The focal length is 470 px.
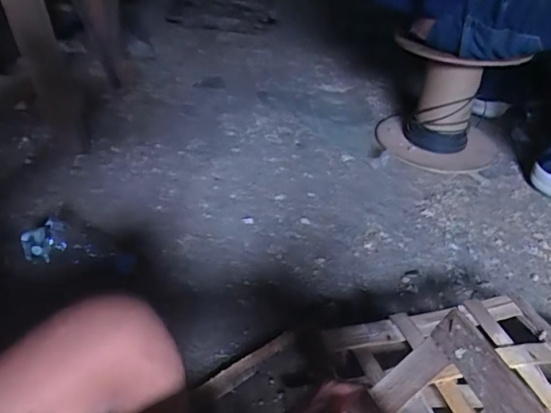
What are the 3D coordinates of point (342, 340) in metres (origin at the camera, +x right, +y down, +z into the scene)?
(0.085, 0.170, 0.599)

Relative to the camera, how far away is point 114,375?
0.365 meters

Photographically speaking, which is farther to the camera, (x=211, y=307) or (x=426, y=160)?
(x=426, y=160)

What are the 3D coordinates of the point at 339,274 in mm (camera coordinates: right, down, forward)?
(107, 113, 788)

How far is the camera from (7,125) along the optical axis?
1022 mm

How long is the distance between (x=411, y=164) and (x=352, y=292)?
469 mm

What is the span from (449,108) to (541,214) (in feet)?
1.010

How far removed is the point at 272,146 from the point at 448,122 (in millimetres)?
418

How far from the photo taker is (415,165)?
3.595 ft

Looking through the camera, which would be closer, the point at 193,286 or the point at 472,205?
the point at 193,286

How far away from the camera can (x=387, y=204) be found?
0.968 meters

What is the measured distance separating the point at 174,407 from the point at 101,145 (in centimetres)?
66.0

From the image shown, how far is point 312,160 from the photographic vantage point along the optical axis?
1079 millimetres

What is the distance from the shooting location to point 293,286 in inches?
30.01

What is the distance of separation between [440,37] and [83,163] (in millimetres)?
775

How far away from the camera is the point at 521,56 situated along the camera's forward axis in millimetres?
963

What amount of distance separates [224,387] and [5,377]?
30.9cm

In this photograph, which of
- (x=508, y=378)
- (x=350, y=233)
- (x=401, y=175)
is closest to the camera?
(x=508, y=378)

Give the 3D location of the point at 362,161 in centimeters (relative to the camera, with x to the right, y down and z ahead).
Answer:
(20.2, -10.4, 110.0)

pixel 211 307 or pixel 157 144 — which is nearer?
pixel 211 307

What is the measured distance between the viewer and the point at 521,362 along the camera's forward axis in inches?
22.17

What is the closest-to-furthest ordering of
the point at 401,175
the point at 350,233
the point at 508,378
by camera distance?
the point at 508,378 < the point at 350,233 < the point at 401,175

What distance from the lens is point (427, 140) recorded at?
113.4 cm
